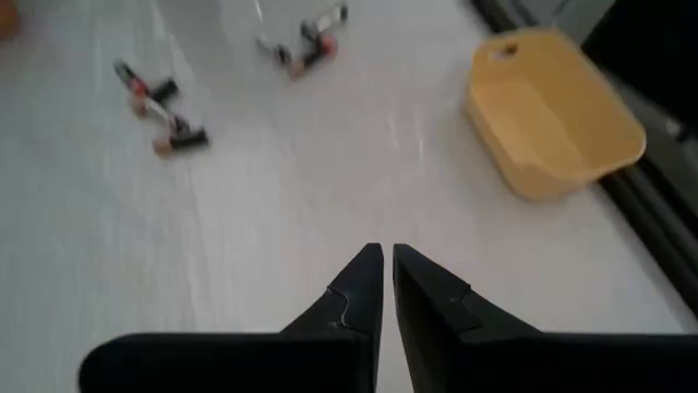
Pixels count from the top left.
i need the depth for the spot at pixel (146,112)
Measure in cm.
35.6 centimetres

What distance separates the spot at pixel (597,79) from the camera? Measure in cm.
31.5 centimetres

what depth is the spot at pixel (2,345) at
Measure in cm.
26.1 centimetres

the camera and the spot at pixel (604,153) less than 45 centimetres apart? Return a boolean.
true

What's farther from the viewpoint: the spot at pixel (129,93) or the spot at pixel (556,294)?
the spot at pixel (129,93)

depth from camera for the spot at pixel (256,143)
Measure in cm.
34.5 centimetres

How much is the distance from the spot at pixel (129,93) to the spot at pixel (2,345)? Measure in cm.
24.4 centimetres

